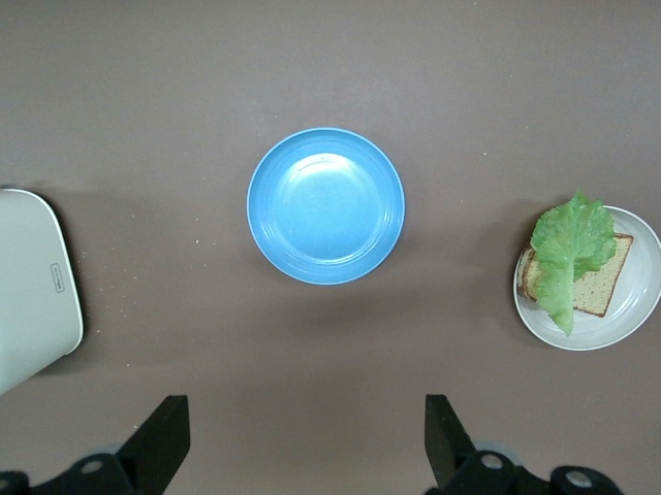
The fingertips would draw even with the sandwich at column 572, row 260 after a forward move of 30.6 centimeters.
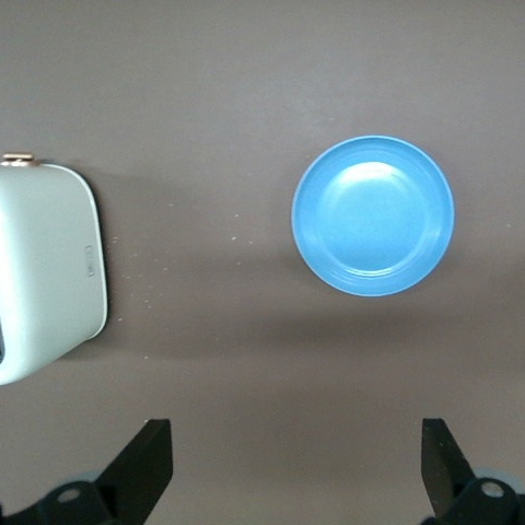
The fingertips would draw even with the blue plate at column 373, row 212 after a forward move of 38.3 centimeters.
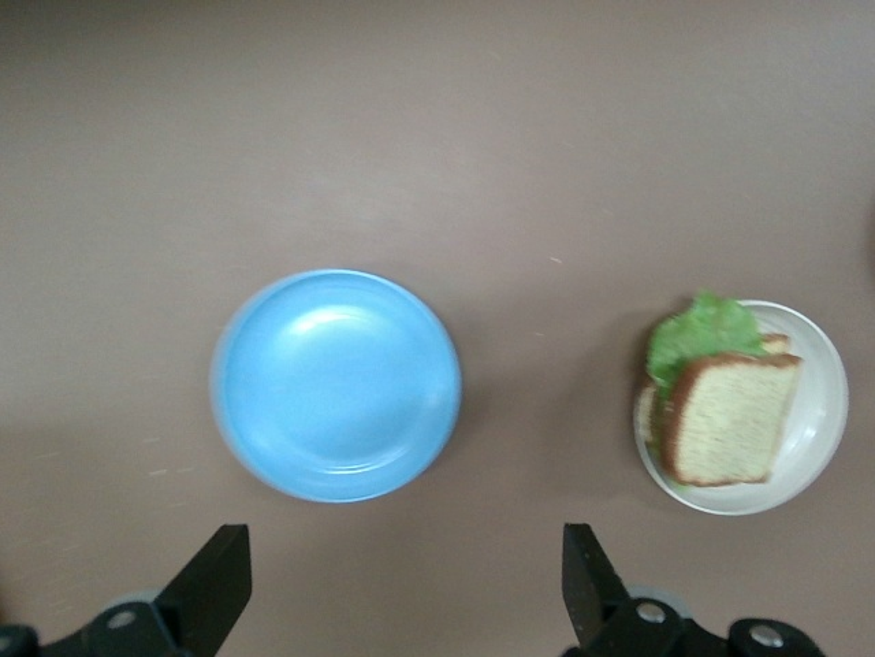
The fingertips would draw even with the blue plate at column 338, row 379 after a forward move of 29.3 centimeters.
